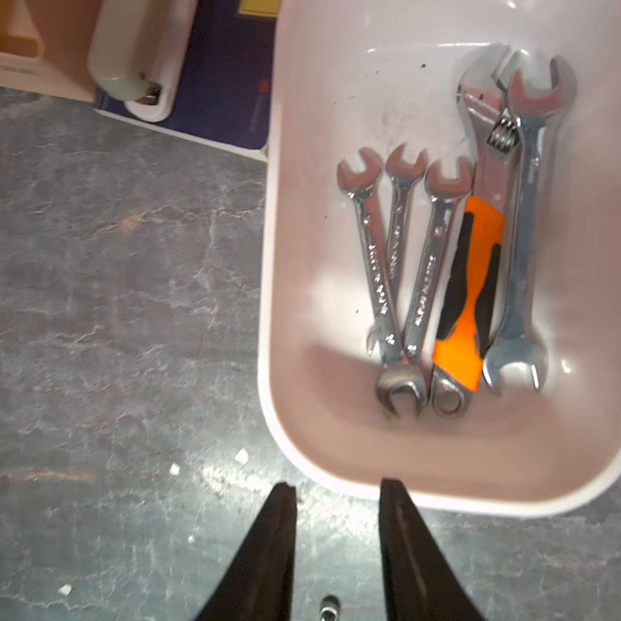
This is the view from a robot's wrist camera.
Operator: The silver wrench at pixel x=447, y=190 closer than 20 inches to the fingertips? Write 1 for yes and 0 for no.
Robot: 1
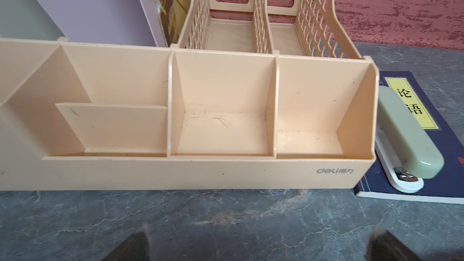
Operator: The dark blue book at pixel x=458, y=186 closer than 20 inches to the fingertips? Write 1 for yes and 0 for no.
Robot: 1
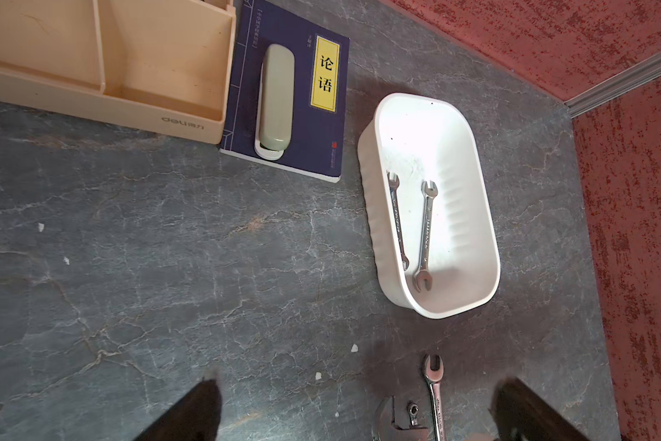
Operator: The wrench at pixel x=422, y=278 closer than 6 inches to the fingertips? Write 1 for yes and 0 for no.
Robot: 0
